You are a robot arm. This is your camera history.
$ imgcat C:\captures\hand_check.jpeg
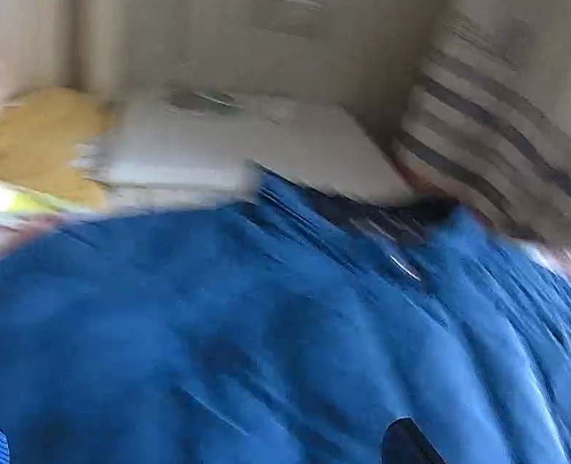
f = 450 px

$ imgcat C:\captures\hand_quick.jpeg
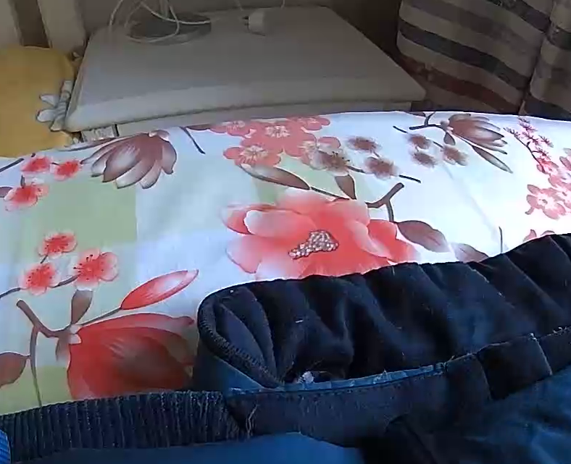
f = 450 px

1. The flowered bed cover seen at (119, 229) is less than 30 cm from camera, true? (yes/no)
Yes.
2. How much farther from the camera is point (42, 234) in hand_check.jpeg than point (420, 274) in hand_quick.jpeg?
9.9 cm.
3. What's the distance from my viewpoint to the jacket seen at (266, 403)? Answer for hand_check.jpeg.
16.0 cm.
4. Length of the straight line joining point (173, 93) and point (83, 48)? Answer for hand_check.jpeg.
22.2 cm.
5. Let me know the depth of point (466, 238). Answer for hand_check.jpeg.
33.9 cm.
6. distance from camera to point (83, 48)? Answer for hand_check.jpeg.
83.6 cm.
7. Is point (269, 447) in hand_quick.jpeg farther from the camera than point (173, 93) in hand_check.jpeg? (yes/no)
No.
